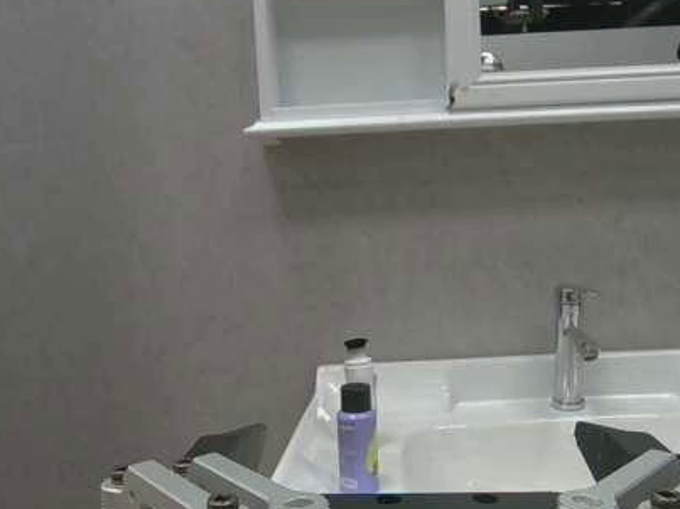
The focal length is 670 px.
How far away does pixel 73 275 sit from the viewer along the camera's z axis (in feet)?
3.711

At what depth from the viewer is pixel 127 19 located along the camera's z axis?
1097 mm

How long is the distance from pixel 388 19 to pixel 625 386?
69.6 cm

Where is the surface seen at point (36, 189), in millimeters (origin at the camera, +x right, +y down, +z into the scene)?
(-498, -106, 1127)

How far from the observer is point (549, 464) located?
926mm

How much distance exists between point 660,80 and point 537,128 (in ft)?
0.632

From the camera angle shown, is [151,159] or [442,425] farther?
[151,159]

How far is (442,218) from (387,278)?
0.436 ft

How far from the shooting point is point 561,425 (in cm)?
93.7

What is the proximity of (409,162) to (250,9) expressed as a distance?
352 millimetres

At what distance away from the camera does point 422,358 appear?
107.6 centimetres

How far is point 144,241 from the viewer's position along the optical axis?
3.659 feet

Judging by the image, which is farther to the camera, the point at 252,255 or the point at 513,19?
the point at 252,255

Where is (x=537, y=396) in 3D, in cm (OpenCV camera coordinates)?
(31.5, 22.7, 102.5)

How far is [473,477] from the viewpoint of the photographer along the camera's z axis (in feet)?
3.030

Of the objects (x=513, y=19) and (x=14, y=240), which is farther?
(x=14, y=240)

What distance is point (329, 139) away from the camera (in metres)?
1.068

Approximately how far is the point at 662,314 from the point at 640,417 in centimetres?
19.7

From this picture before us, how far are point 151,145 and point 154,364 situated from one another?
364mm

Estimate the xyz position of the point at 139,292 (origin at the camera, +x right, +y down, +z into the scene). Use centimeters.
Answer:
(-33.1, 6.4, 112.2)

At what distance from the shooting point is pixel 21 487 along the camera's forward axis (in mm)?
1170
